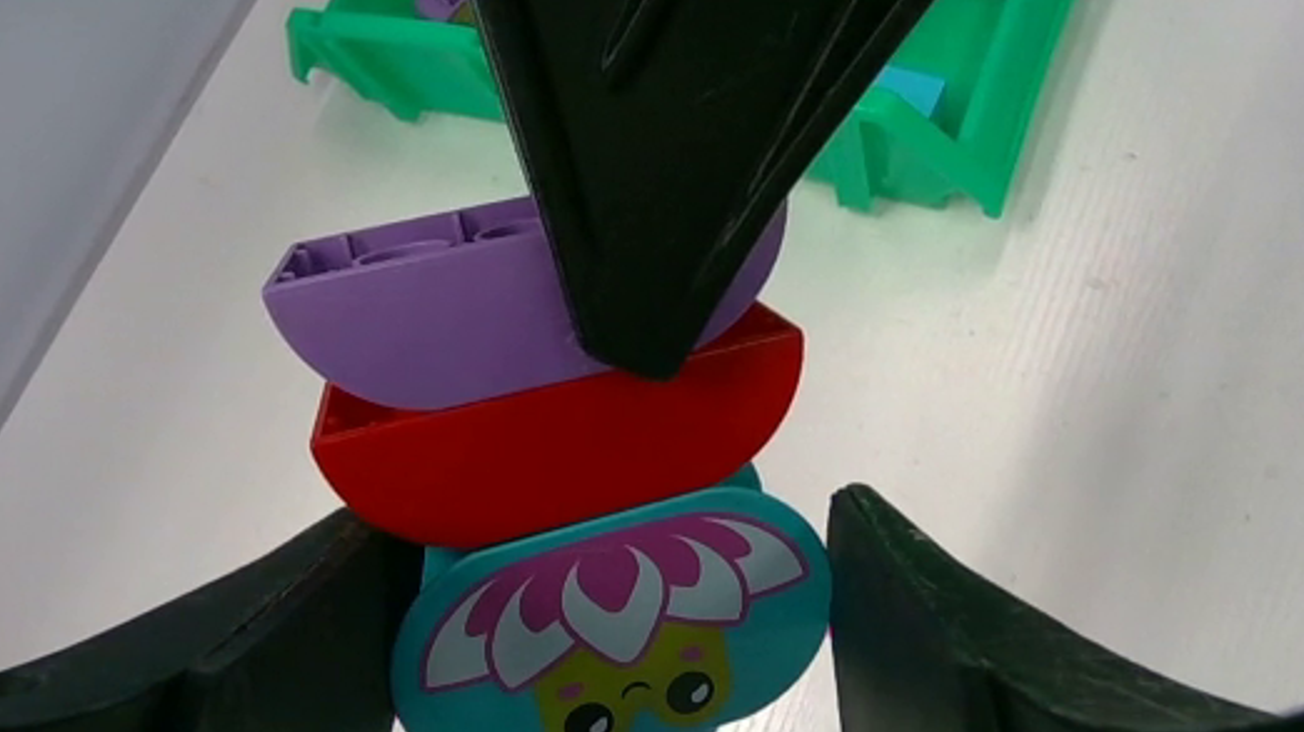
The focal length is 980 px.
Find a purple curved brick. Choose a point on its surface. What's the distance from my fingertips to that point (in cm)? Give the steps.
Where the fingertips would meet: pixel (612, 509), depth ≈ 14.9 cm
Purple curved brick: pixel (428, 313), depth ≈ 10.8 cm
Ahead = object depth - fingertip depth = 10.8 - 14.9 = -4.1 cm
Right of the fingertips ≈ -1.9 cm
Down from the fingertips ≈ -2.6 cm
Total distance = √(ahead² + right² + down²) = √((-4.1)² + (-1.9)² + (-2.6)²) = 5.2 cm
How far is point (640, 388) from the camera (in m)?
0.118
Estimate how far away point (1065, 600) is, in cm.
32.2
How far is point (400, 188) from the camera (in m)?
0.475
